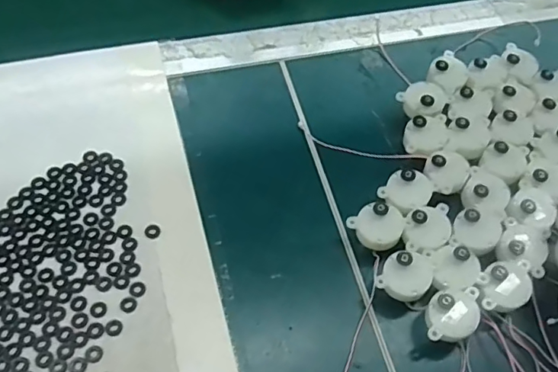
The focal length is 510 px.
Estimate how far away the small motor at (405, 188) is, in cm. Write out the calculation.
Opposite edges: (421, 172), (390, 205)
True size ≈ 3.3 cm
Apparent size = sqrt((421 - 390)^2 + (205 - 172)^2) = 45 px
Distance from the camera = focal length * true size / apparent size = 510 * 3.3 / 45 = 37.4 cm
